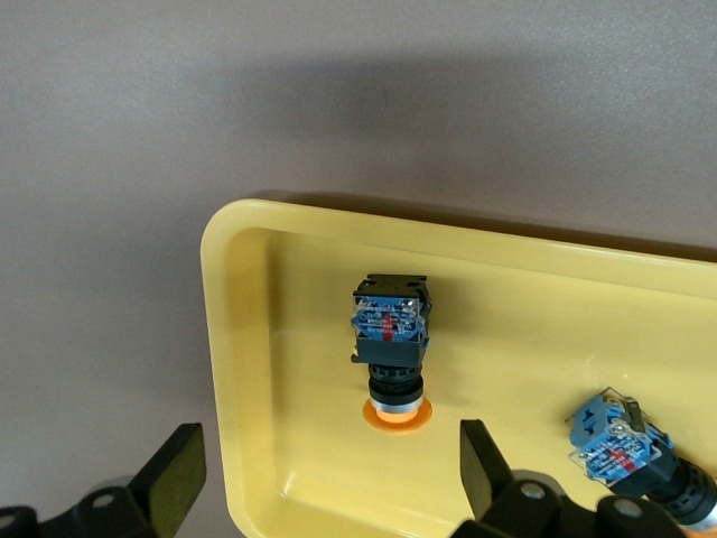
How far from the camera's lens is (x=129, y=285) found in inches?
11.40

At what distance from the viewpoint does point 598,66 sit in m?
0.170

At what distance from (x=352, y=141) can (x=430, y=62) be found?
0.163 ft

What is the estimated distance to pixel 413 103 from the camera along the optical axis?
0.194 meters

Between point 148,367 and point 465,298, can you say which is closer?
point 465,298

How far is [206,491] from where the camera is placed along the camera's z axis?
35.0cm

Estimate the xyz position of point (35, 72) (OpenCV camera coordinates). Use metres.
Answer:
(-0.188, -0.114, 0.247)

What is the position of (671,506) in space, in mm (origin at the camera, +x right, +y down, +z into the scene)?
(145, 110, 201)

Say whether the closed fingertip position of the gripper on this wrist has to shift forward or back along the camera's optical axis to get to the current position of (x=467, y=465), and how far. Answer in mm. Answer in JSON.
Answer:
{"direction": "back", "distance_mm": 28}

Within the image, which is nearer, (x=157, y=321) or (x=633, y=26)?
(x=633, y=26)

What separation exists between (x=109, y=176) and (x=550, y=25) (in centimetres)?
24.8

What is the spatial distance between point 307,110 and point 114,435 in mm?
319

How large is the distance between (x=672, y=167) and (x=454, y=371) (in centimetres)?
14.1

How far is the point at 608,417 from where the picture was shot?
0.206 m

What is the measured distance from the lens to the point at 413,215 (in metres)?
0.214

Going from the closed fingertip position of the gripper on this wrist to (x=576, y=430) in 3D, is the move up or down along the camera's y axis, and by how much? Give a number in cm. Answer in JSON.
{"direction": "down", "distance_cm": 2.2}

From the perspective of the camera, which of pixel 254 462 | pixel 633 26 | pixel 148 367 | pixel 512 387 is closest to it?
pixel 633 26

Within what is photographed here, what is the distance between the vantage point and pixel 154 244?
270 mm

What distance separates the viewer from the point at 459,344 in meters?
0.235

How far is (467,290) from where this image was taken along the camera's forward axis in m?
0.221

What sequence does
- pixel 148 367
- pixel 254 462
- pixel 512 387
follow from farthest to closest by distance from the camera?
1. pixel 148 367
2. pixel 254 462
3. pixel 512 387

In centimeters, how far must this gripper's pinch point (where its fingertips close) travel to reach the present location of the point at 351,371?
10.0

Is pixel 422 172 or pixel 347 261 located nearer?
pixel 422 172

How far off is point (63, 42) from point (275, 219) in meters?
0.161

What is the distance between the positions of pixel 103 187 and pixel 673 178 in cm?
30.0

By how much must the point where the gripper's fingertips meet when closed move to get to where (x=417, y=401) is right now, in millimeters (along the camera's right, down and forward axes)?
(40, 8, 60)

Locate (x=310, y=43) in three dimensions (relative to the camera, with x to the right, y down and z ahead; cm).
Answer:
(-2.3, -10.4, 19.7)
